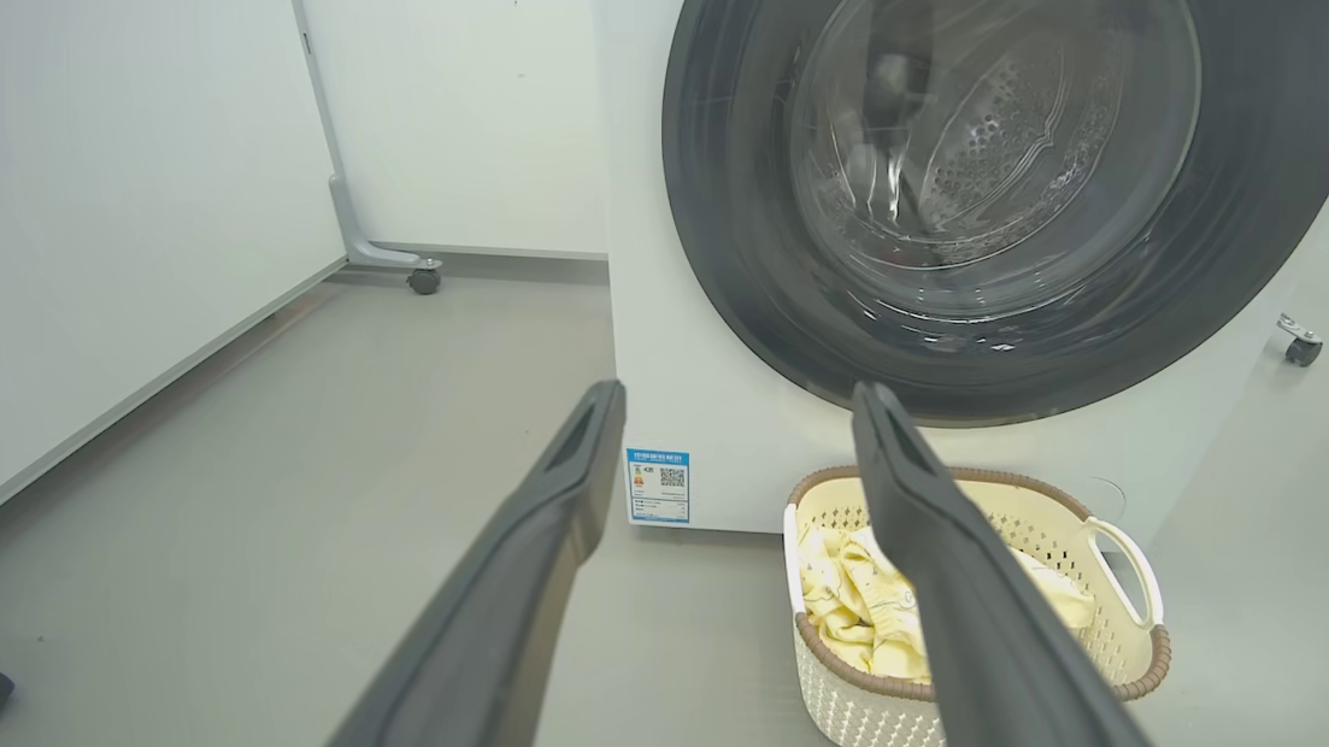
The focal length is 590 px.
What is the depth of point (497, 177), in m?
1.169
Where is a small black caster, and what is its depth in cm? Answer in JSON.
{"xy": [425, 276], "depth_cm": 120.6}
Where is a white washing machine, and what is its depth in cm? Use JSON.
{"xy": [987, 107], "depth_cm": 47.6}
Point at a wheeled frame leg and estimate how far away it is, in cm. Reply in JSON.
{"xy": [1303, 348], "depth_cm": 107.5}
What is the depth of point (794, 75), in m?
0.429
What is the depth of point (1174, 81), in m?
0.411
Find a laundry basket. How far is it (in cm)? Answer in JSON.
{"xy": [875, 710], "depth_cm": 42.0}
